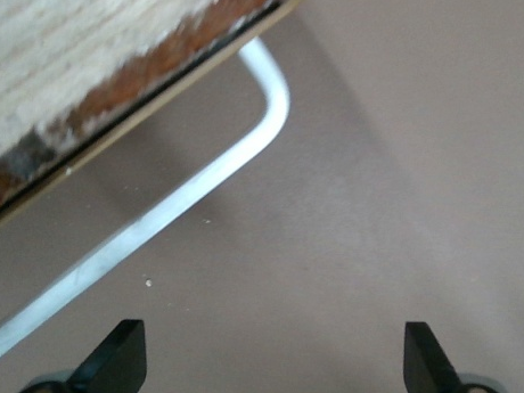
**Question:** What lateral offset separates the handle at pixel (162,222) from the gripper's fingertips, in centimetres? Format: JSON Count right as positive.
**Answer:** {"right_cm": -7.9}

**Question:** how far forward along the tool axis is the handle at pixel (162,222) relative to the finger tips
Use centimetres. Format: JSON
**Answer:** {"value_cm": 11.8}

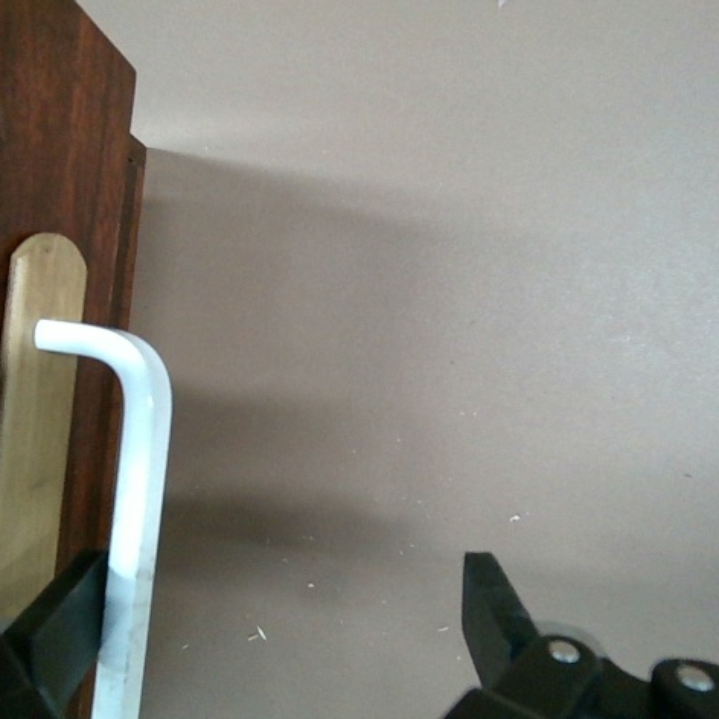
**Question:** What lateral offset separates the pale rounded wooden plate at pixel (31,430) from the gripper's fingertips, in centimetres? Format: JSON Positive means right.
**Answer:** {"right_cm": -6.6}

